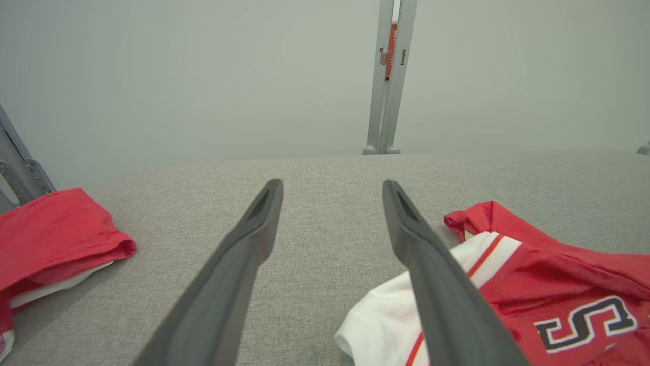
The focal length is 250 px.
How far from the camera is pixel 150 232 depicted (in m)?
0.259

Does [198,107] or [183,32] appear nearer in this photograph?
[183,32]

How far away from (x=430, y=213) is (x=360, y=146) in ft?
1.554

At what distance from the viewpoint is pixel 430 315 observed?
6.2 centimetres

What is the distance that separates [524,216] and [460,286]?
29.0cm

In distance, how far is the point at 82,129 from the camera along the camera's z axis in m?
0.648

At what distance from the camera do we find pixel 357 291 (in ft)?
0.662

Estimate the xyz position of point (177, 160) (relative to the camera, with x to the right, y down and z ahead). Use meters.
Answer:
(-0.431, -0.039, 0.721)

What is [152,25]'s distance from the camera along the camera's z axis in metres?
0.539

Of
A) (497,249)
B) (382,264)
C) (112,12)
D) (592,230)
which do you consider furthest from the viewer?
(112,12)

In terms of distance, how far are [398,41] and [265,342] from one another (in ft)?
2.103

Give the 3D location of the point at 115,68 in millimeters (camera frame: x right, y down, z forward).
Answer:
(-503, -255, 578)

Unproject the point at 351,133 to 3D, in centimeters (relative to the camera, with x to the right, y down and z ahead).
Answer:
(7.9, -11.6, 71.1)

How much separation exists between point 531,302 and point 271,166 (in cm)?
32.6

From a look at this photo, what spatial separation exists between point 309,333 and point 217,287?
0.144 metres

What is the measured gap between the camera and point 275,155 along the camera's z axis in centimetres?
73.0

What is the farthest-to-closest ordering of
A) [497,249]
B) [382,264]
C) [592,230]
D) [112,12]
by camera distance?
[112,12] > [592,230] > [382,264] > [497,249]

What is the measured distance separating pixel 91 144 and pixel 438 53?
96.2 centimetres

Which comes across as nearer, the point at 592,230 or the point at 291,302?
the point at 291,302

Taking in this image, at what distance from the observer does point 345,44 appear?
1.930 ft

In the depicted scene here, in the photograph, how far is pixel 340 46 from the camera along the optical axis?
0.590 meters

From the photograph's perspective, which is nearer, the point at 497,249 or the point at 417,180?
the point at 497,249

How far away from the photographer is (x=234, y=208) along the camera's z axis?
0.950ft
